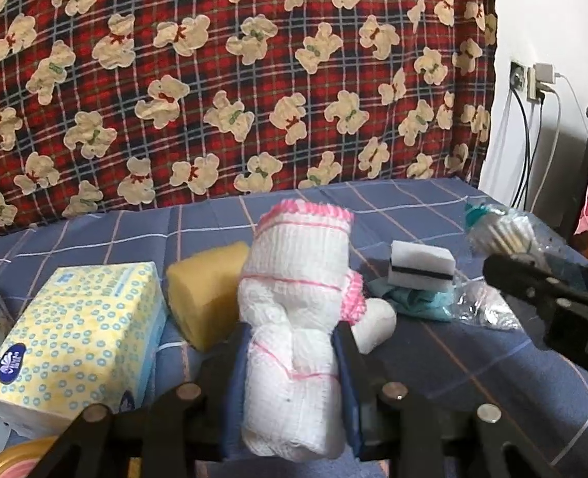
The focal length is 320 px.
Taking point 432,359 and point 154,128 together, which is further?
point 154,128

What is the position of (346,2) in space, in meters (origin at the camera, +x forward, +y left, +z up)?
(0.386, -0.082, 0.369)

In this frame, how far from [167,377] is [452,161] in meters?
0.63

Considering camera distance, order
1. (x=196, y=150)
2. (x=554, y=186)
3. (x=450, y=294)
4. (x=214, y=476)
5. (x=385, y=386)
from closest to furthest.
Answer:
(x=385, y=386) → (x=214, y=476) → (x=450, y=294) → (x=196, y=150) → (x=554, y=186)

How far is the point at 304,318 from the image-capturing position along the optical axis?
109 millimetres

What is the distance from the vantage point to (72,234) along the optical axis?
0.35 m

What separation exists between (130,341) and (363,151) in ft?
1.53

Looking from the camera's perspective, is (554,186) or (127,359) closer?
(127,359)

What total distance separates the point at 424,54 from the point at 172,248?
52.6 cm

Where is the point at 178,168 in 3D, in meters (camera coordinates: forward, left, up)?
(0.433, 0.169, 0.104)

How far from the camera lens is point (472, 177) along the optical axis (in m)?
0.60

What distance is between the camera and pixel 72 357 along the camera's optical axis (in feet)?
0.41

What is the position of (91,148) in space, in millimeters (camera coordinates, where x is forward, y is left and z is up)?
(357, 277, 127)

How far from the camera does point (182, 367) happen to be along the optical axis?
0.19 meters

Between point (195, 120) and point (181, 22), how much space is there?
0.474 ft

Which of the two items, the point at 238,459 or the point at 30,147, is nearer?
the point at 238,459

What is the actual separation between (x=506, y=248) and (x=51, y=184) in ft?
1.69

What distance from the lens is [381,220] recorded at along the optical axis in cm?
40.6

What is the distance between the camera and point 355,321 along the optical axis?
12.4 centimetres

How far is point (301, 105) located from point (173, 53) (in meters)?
0.20

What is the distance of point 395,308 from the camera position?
240mm

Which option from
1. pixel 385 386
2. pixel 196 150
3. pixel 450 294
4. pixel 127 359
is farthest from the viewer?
pixel 196 150

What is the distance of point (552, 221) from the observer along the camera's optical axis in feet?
2.38
